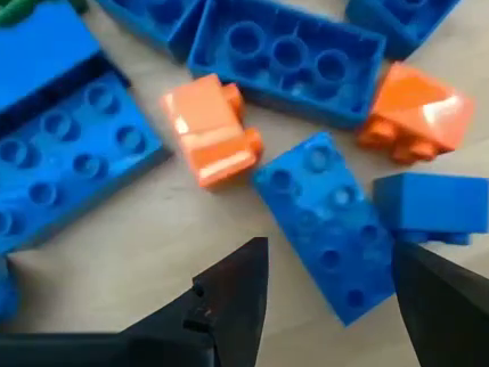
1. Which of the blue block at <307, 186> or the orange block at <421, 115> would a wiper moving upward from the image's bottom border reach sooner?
the blue block
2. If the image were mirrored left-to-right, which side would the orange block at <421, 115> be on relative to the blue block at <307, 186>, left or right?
left
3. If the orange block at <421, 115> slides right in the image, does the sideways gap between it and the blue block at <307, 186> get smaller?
no
